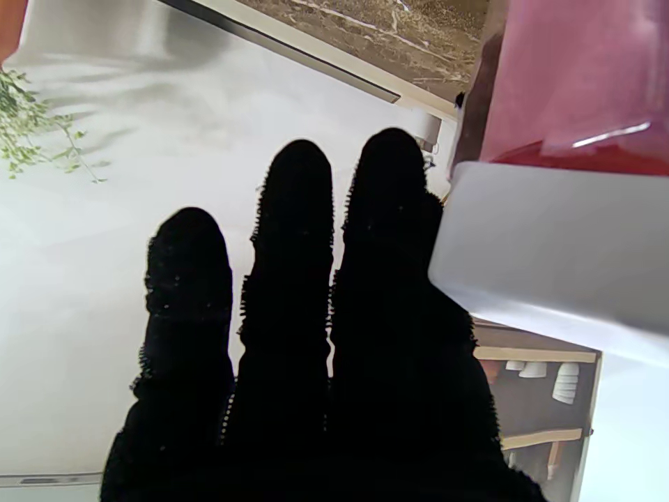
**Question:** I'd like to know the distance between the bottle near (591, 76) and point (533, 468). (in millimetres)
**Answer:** 1044 millimetres.

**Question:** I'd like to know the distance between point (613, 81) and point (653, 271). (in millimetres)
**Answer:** 41 millimetres.

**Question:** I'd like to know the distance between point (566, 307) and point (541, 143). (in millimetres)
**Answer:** 40 millimetres.

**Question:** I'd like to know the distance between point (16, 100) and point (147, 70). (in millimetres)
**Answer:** 150 millimetres.

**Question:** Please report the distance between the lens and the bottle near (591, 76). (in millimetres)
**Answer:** 77 millimetres.

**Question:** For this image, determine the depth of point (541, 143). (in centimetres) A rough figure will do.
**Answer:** 8 centimetres.

